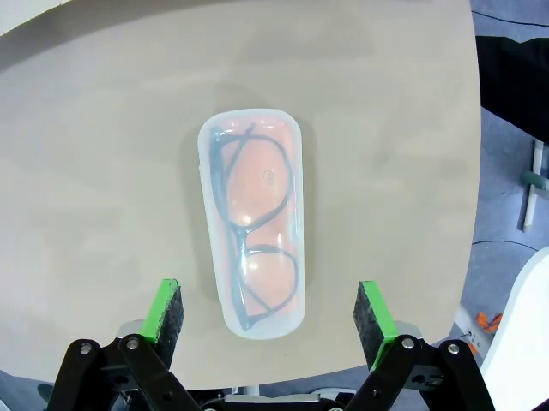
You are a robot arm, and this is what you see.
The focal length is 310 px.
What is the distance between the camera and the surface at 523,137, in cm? It's 113 cm away.
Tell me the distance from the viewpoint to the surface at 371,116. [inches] Its depth is about 8 in.
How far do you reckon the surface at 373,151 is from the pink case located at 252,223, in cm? I get 10 cm.
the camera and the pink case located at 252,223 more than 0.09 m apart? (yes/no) yes
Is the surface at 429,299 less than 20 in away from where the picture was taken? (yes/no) yes
